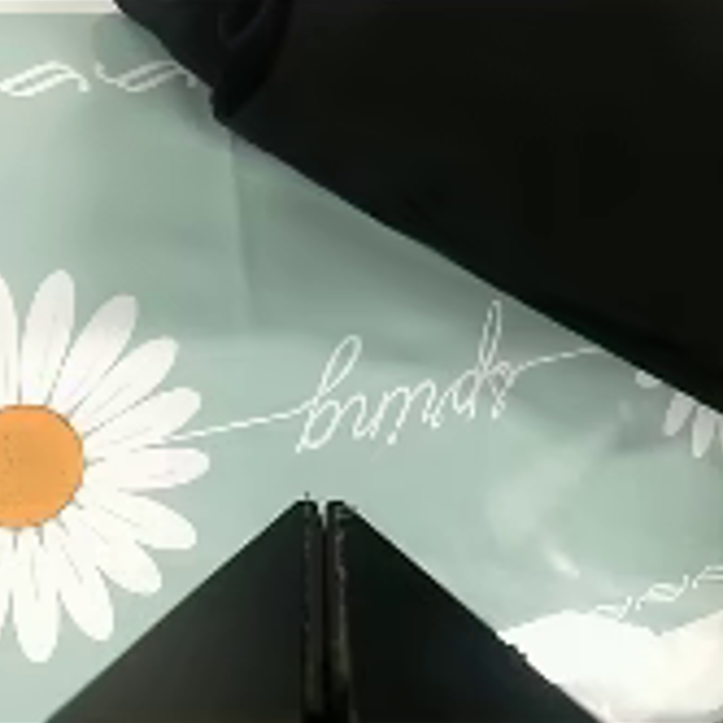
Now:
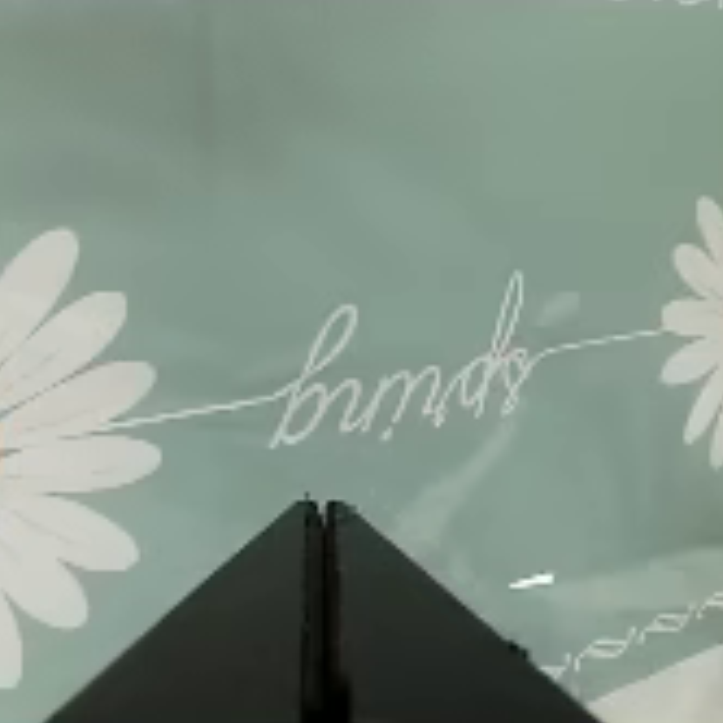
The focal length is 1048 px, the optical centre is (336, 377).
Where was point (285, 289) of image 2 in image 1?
[299, 328]
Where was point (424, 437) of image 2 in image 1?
[425, 439]
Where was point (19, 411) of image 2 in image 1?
[100, 431]
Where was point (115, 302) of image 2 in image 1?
[169, 346]
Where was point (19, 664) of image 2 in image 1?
[111, 621]
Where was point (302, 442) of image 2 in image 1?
[323, 446]
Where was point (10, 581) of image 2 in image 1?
[101, 558]
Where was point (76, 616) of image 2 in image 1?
[152, 584]
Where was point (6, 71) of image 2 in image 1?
[78, 185]
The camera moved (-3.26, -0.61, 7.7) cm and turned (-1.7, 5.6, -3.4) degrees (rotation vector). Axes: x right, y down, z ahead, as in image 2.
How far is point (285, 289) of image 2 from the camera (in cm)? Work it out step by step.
Match in image 1: (299, 328)
Lens distortion: small
Without the rotation = (299, 328) rotated by (1.7, -5.6, 3.4) degrees = (200, 291)
Disparity in x = 200 - 285 = -85 px
Pixels from centre = 200 - 336 = -136 px
Depth = (focal length * move right - pixels from centre * move ahead) / disparity = (1048 * (-3.26) - (-136) * 7.7) / (-85) = (-3416.48 - (-1047.2)) / (-85) = -2369.28 / (-85) = 27.9 cm
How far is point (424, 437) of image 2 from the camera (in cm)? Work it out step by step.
Match in image 1: (425, 439)
Lens distortion: small
Without the rotation = (425, 439) rotated by (1.7, -5.6, 3.4) degrees = (319, 410)
Disparity in x = 319 - 424 = -105 px
Pixels from centre = 319 - 336 = -17 px
Depth = (focal length * move right - pixels from centre * move ahead) / disparity = (1048 * (-3.26) - (-17) * 7.7) / (-105) = (-3416.48 - (-130.9)) / (-105) = -3285.58 / (-105) = 31.3 cm
